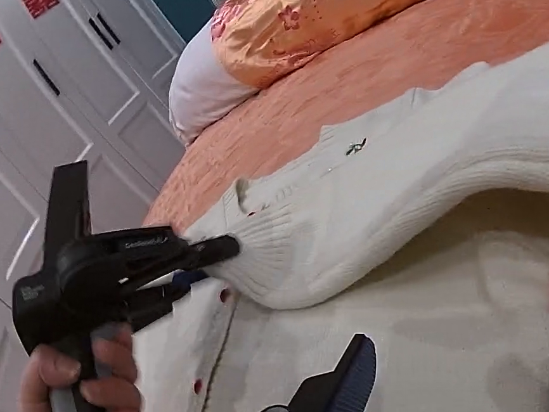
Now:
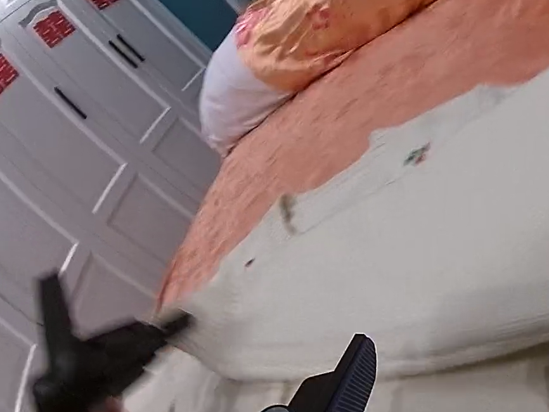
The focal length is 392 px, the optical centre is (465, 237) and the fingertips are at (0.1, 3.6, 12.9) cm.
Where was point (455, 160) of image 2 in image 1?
[386, 151]
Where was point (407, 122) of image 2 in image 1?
[354, 119]
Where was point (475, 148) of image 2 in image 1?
[400, 137]
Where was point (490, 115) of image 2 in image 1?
[417, 112]
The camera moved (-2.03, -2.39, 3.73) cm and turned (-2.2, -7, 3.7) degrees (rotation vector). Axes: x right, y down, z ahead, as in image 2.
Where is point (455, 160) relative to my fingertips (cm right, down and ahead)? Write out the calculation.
Match in image 1: (386, 151)
Lens distortion: too large to triangulate
Depth ≈ 21.9 cm
Right of the camera = (x − centre x) × depth / focal length = (455 − 465) × 21.9 / 392 = -0.6 cm
Down from the camera = (y − centre y) × depth / focal length = (160 − 237) × 21.9 / 392 = -4.3 cm
From the fingertips = (right, down, depth) − fingertips = (-0.6, -4.3, 21.9) − (0.1, 3.6, 12.9) = (-0.7, -7.9, 9.0) cm
Is that point where the fingertips would close? no
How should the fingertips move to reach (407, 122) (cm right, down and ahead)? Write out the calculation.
Match in image 1: (354, 119)
Lens distortion: too large to triangulate
Depth ≈ 31.6 cm
Right of the camera ≈ -4.8 cm
Down from the camera ≈ -9.7 cm
From the fingertips = (right, down, depth) − fingertips = (-4.8, -9.7, 31.6) − (0.1, 3.6, 12.9) = (-4.9, -13.3, 18.7) cm
Is that point where the fingertips would close? no
